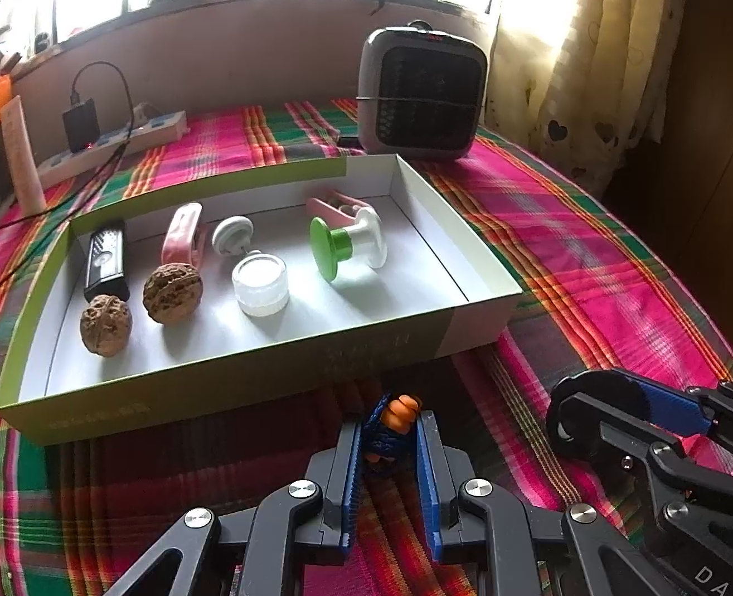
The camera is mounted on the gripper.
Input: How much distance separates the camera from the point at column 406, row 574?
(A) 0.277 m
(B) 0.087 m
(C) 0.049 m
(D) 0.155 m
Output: (B) 0.087 m
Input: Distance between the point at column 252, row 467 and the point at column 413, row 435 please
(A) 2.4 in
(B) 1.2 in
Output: (A) 2.4 in
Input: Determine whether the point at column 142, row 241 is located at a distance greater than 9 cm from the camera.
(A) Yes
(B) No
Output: (A) Yes
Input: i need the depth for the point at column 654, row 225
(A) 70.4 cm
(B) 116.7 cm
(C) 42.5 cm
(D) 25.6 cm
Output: (A) 70.4 cm
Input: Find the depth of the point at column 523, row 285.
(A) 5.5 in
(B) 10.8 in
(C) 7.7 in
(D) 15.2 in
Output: (C) 7.7 in
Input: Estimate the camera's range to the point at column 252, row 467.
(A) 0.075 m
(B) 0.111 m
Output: (B) 0.111 m
